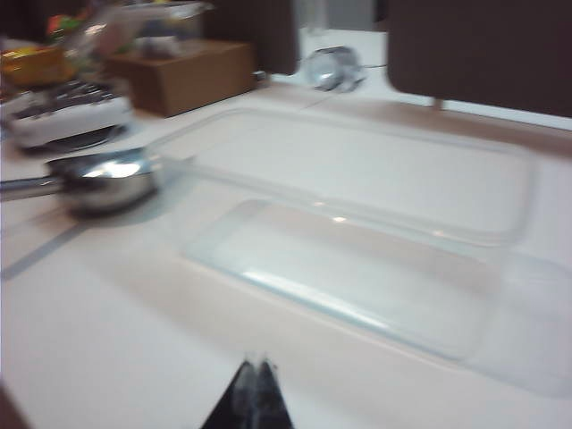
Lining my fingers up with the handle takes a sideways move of 24.1 cm to the left.
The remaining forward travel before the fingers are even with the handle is 26.4 cm.
